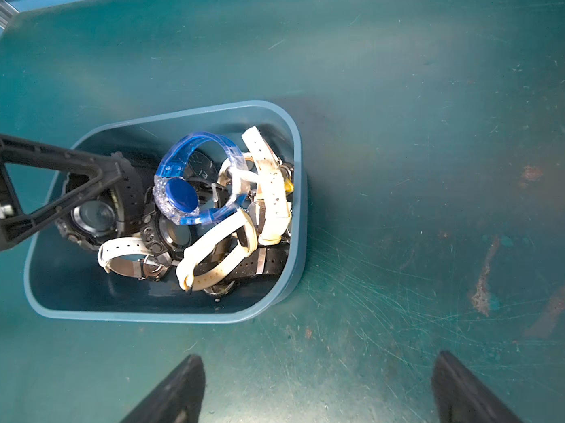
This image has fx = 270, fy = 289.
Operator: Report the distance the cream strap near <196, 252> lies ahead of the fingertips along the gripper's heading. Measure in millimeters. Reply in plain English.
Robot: In the gripper's forward direction, the gap from the tips to the cream strap near <196, 252> measures 119 mm.
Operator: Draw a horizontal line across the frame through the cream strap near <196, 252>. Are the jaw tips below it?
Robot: Yes.
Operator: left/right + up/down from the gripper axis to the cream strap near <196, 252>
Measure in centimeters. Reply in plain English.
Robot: To line the gripper up with the cream strap near <196, 252> in its own frame, it should move 9.0 cm to the left and 2.7 cm down.
